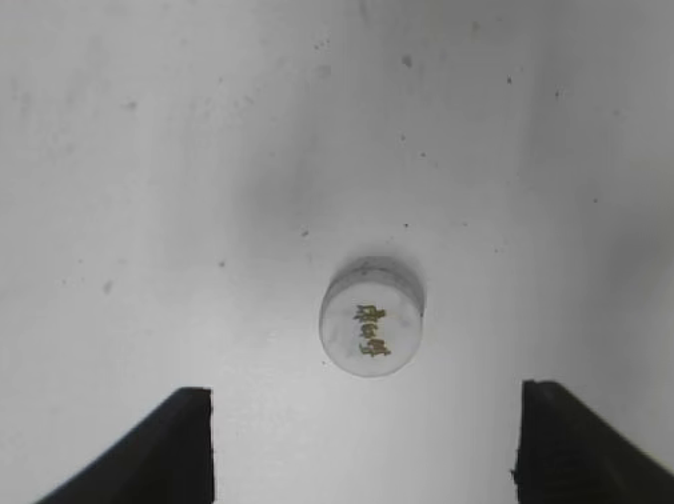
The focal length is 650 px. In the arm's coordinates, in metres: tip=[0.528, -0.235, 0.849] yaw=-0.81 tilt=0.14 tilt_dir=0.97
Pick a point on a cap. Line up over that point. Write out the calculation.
Cap: at (371, 319)
Going straight down, the gripper lands at: (372, 325)
Offset right in the image ~ 0.000 m
Offset up in the image ~ 0.001 m
Image right, in the arm's axes = (cos(yaw), sin(yaw)) = (cos(-0.81), sin(-0.81)) = (0.689, -0.724)
Image up, in the arm's axes = (-sin(yaw), cos(yaw)) = (0.724, 0.689)
Move = offset right * image right + offset up * image up = 0.000 * (0.689, -0.724) + 0.001 * (0.724, 0.689) = (0.001, 0.001) m
Target = tip + move = (0.528, -0.235) + (0.001, 0.001) = (0.529, -0.234) m
Length of the move = sqrt(0.001**2 + 0.001**2) = 0.001 m
Already lined up (within 0.02 m)? 0.001 < 0.02, so yes
